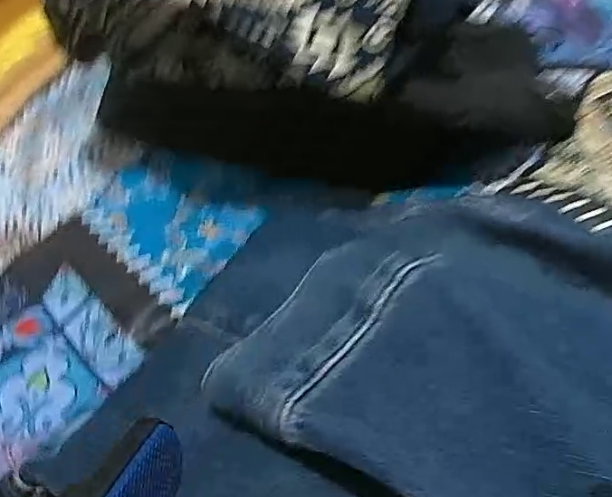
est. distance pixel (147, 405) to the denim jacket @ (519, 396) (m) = 0.15
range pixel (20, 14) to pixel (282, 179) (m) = 0.47
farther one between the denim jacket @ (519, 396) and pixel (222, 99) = pixel (222, 99)
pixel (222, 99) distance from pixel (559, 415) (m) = 0.24
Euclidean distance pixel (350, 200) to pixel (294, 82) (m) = 0.09
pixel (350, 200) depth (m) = 0.32
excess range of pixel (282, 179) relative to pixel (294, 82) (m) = 0.09
